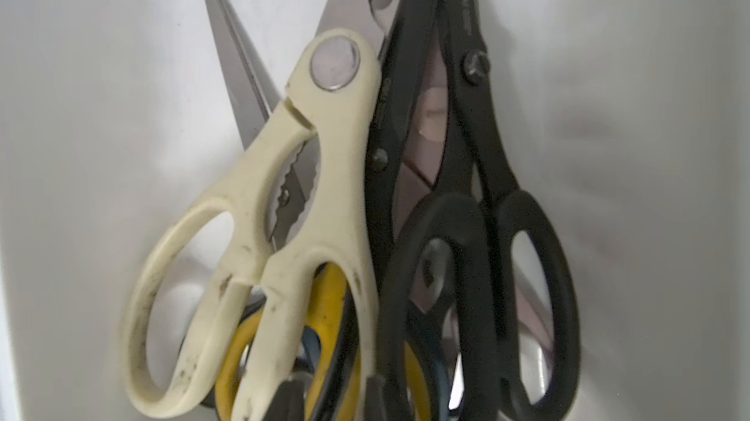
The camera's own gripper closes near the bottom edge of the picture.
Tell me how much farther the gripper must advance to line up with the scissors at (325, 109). Around 4.3 cm
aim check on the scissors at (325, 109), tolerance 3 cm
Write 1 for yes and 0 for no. 0
